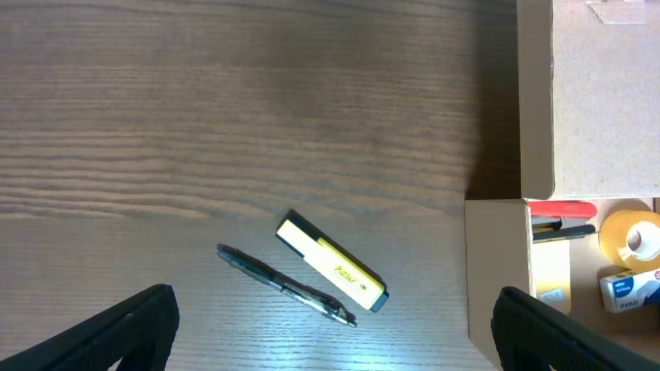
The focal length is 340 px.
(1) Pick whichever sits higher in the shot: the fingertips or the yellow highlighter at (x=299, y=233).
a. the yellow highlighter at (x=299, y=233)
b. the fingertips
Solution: a.
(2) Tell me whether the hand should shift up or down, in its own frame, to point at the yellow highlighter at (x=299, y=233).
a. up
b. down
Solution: b.
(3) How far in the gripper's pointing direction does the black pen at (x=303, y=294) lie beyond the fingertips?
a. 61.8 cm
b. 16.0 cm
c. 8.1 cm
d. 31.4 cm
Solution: b.
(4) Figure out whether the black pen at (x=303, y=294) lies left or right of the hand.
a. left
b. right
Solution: a.
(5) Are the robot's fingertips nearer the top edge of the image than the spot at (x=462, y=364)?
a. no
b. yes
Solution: b.
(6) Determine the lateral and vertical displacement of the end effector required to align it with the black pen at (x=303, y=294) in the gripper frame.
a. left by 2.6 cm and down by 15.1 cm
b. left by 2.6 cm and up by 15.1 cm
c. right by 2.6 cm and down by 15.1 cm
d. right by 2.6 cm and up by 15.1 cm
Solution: a.
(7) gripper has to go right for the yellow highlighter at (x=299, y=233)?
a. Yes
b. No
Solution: b.
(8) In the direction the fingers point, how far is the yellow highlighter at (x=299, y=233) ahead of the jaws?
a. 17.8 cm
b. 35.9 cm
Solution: a.
